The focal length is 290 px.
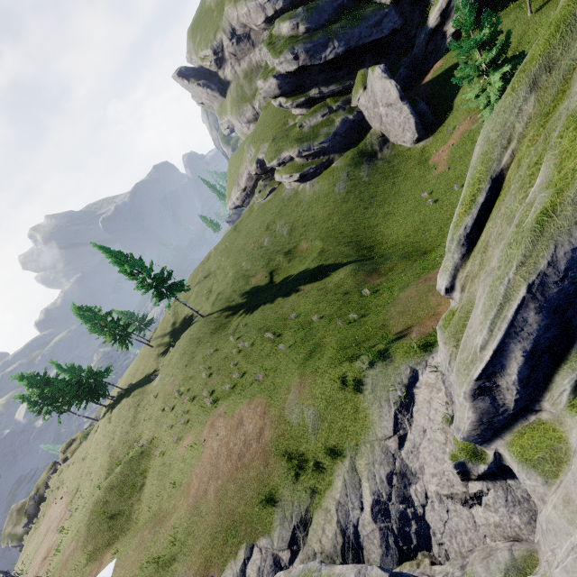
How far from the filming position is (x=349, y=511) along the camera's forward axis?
12141 mm

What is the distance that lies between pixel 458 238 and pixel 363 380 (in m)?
8.48

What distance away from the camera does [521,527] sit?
8445mm

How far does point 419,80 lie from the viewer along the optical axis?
3497cm

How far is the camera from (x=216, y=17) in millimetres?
58938

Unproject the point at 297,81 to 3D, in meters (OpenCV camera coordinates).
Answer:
(1.27, -27.86, 38.84)

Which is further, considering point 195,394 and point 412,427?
point 195,394

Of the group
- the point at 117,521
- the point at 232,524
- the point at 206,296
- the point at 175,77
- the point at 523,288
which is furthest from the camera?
the point at 175,77

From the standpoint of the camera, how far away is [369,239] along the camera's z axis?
30.7 metres

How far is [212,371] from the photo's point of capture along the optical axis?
92.1 ft

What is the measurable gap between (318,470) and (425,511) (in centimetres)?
478

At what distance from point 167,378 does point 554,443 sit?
35.2m

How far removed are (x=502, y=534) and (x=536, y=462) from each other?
397cm

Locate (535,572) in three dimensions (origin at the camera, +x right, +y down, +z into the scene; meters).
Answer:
(6.16, 7.08, 7.21)

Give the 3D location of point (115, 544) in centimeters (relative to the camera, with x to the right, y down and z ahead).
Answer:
(-1245, 1842, 2080)

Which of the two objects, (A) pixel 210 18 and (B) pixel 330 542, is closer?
(B) pixel 330 542

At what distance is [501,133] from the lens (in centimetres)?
623

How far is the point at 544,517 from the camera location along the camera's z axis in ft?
22.4

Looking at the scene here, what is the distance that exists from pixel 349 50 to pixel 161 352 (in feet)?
161

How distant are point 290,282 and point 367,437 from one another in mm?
21106

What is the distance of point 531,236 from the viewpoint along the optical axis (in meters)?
5.23

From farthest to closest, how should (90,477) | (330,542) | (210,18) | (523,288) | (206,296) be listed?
(210,18) → (206,296) → (90,477) → (330,542) → (523,288)

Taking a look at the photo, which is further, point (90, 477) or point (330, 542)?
point (90, 477)
